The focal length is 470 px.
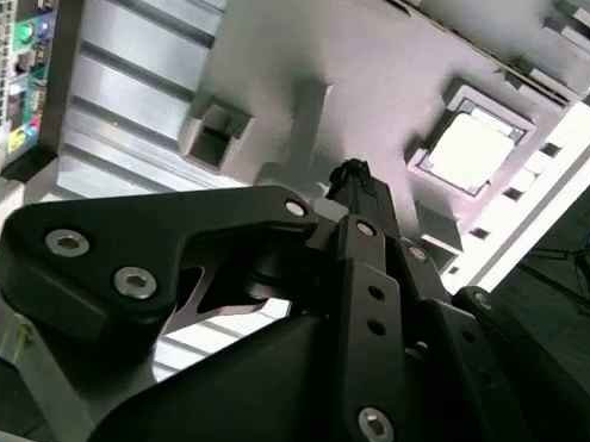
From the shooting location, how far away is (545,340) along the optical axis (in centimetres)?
150.8

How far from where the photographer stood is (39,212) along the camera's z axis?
81 mm

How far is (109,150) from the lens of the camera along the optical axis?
353mm

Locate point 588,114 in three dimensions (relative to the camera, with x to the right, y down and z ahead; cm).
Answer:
(19.3, -7.0, 29.6)

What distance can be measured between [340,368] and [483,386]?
28mm

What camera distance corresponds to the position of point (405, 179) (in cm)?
33.2

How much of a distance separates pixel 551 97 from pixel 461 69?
2.17 inches

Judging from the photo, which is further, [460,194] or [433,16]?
[460,194]

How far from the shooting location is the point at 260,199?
116mm

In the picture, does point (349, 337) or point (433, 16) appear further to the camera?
point (433, 16)

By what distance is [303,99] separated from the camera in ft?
1.00

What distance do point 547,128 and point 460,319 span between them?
0.25 metres

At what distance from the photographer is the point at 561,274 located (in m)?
1.32

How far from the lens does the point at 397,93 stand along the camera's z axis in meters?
0.30

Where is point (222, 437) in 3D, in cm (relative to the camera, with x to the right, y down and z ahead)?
(-0.9, 2.8, 6.2)

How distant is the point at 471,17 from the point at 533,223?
0.534ft

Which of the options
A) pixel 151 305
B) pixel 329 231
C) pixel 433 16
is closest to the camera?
pixel 151 305

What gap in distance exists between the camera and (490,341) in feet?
0.35

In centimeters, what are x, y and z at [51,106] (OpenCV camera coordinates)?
(-15.9, -7.5, 31.9)

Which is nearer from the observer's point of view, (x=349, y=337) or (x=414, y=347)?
(x=349, y=337)

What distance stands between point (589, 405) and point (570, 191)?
0.28m

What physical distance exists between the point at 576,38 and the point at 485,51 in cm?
4.8

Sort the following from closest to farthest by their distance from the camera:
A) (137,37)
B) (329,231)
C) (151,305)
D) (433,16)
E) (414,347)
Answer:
1. (151,305)
2. (414,347)
3. (329,231)
4. (433,16)
5. (137,37)
